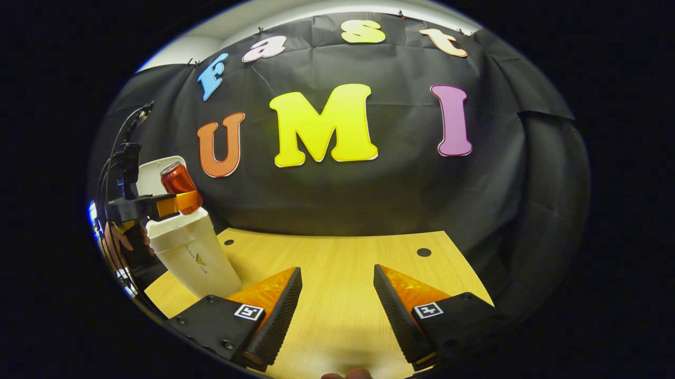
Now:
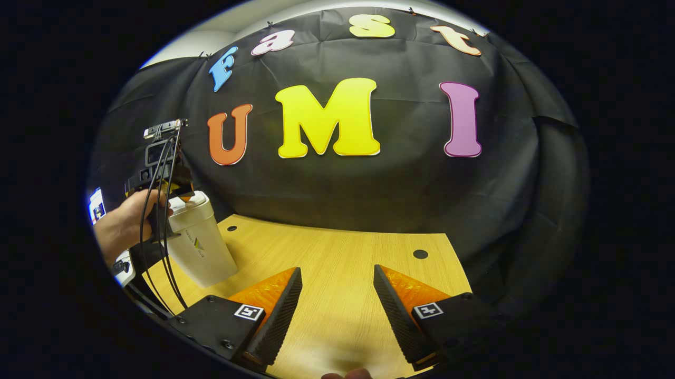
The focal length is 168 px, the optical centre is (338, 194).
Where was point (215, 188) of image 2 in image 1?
[208, 202]
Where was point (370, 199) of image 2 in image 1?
[370, 203]
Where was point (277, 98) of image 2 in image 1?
[271, 105]
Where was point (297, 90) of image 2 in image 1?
[292, 97]
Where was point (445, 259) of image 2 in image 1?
[448, 255]
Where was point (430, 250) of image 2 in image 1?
[432, 248]
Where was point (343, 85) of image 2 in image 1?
[338, 91]
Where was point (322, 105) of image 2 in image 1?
[319, 112]
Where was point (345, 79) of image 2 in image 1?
[340, 85]
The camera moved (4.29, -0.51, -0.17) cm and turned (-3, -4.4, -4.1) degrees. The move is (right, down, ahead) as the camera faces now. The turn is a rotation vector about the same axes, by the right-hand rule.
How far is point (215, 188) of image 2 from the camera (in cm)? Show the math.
Match in image 1: (208, 202)
Lens distortion: too large to triangulate
Estimated depth ~ 71.2 cm
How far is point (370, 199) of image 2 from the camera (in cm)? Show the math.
Match in image 1: (370, 203)
Lens distortion: small
Corrected for the turn = (370, 203) rotated by (3, 4.4, 4.1) degrees = (383, 197)
Disparity in x = 383 - 370 = 13 px
Pixels from centre = 383 - 338 = 45 px
Depth = (focal length * move right - pixels from centre * move ahead) / disparity = (168 * 4.29 - 45 * (-0.17)) / 13 = (720.72 - (-7.65)) / 13 = 728.37 / 13 = 56.0 cm
